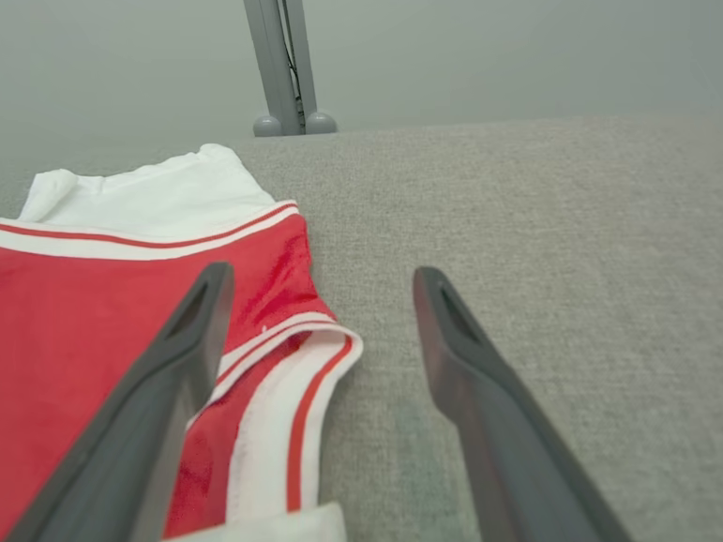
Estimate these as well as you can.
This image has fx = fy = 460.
Of the point at (x=499, y=23) and the point at (x=267, y=228), the camera is farther from the point at (x=499, y=23).
The camera sees the point at (x=484, y=461) at a depth of 7.2 cm.
In this image, the depth of the point at (x=616, y=13) is roughly 47.7 cm.
